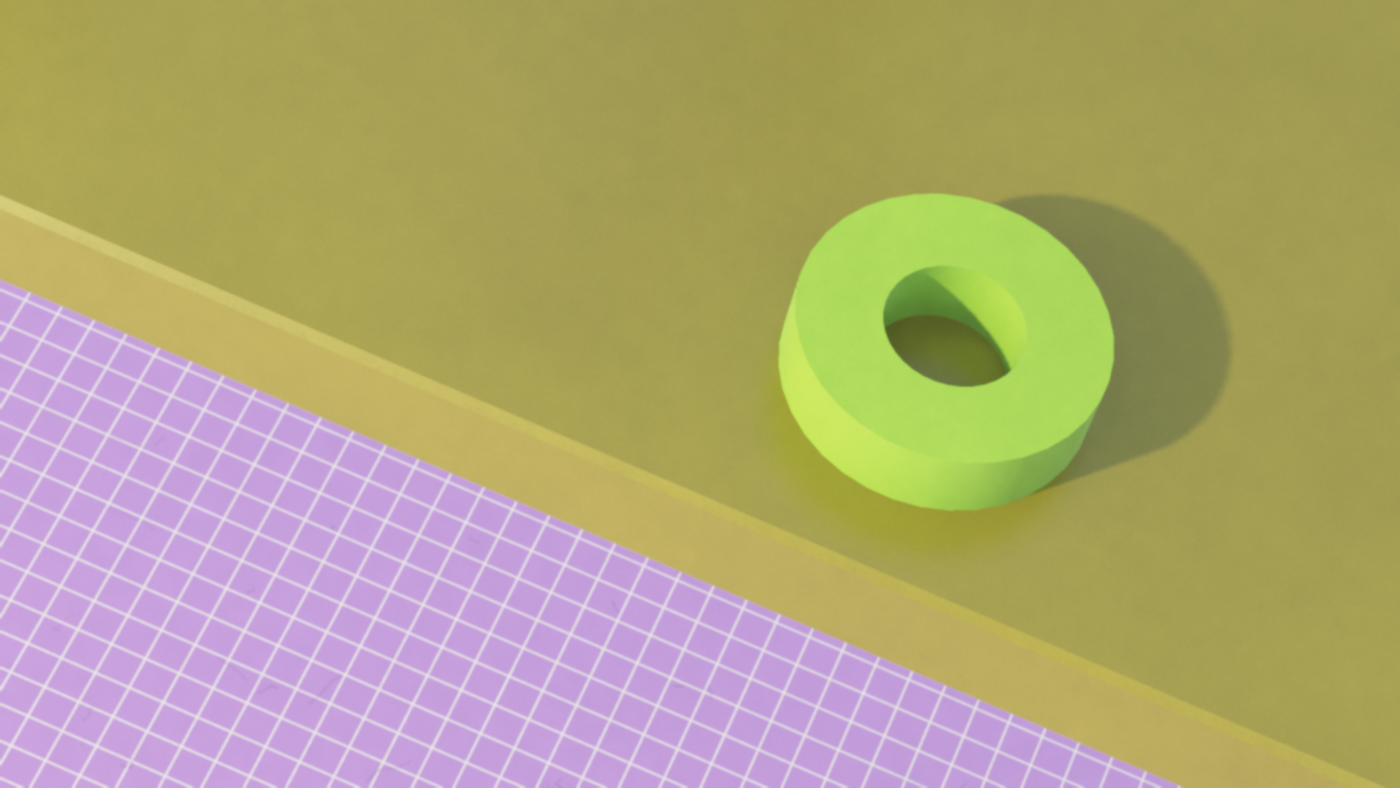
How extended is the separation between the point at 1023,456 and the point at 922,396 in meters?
0.025

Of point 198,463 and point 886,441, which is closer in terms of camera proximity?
point 886,441

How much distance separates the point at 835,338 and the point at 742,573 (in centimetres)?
5.5

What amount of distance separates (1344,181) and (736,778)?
3.040 ft

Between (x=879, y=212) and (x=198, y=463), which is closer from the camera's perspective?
(x=879, y=212)

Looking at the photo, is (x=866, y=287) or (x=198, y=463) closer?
(x=866, y=287)

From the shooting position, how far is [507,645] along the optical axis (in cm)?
194.2

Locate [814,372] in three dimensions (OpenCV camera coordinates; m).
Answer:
(0.024, -0.005, 0.954)

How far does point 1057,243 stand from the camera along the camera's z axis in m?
0.985

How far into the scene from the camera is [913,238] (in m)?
0.979

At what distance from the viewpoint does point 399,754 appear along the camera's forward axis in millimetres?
1903

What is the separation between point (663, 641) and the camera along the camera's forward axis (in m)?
1.957

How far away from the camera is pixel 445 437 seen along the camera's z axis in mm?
970

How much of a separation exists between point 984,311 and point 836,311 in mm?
39

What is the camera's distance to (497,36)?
1.015 meters

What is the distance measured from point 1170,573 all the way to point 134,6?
264 millimetres

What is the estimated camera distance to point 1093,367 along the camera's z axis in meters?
0.967

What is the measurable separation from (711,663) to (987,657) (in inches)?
39.41

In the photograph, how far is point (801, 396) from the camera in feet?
3.161

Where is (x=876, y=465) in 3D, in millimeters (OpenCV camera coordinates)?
(38, 15, 955)

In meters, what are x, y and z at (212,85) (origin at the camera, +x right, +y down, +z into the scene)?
(-0.109, -0.069, 0.993)
